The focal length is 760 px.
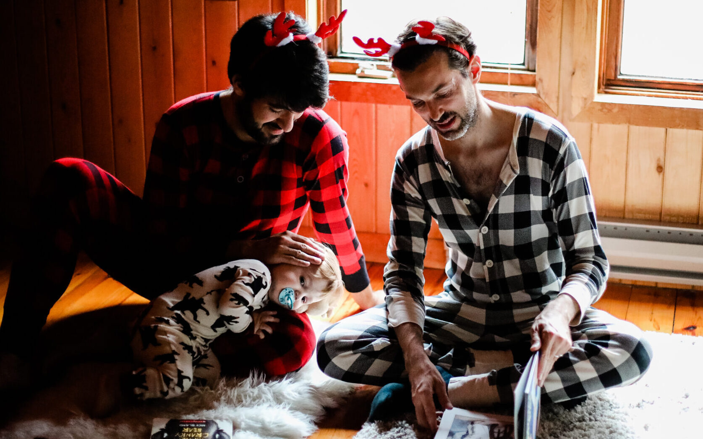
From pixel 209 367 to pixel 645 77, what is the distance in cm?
176

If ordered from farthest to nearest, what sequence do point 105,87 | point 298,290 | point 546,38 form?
point 105,87
point 546,38
point 298,290

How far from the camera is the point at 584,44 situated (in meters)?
2.49

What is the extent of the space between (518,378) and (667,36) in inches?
56.7

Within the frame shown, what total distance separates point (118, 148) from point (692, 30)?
2.19 m

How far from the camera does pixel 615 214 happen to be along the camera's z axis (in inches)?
105

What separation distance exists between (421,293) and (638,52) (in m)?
1.32

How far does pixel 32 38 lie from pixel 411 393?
2.19 metres

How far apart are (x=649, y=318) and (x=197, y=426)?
1.47 metres

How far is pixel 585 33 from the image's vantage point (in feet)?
8.13

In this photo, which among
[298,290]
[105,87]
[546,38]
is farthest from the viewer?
[105,87]

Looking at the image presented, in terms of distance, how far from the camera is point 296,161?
2.15 meters

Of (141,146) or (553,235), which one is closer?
(553,235)

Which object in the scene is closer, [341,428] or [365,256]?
[341,428]

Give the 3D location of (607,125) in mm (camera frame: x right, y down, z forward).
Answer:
(874, -320, 2584)

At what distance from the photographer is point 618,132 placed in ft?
8.46

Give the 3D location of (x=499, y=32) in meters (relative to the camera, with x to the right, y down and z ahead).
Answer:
(0.53, -0.66, 2.69)

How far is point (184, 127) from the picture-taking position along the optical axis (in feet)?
6.92

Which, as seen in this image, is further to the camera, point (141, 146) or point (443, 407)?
point (141, 146)

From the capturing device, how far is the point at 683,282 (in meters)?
2.57

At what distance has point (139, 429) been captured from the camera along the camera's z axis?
1.79 metres

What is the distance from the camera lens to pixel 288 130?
1963mm

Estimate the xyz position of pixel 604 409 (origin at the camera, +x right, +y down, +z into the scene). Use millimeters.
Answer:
(616, 462, 1838)
